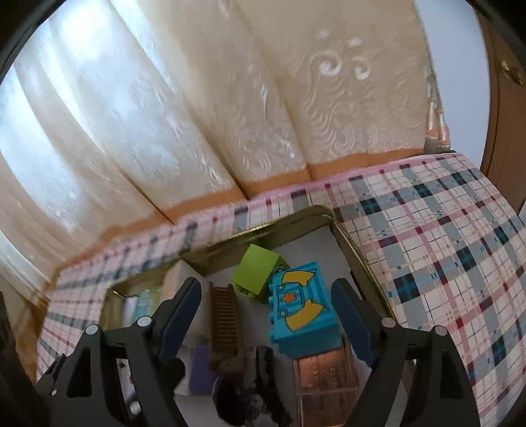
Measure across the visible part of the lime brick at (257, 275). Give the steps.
Actual size ~ 4.3 cm
Edges: (245, 295), (272, 251)
Size in the image = sqrt((272 - 245)**2 + (295 - 251)**2) = 52 px
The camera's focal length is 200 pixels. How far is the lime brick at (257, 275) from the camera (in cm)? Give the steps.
Depth = focal length * actual size / size in the image = 200 * 4.3 / 52 = 16.5 cm
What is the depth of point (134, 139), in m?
0.203
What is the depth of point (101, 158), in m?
0.214
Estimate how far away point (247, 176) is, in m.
0.275
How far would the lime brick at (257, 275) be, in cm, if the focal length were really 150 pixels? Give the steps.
Depth = focal length * actual size / size in the image = 150 * 4.3 / 52 = 12.4 cm
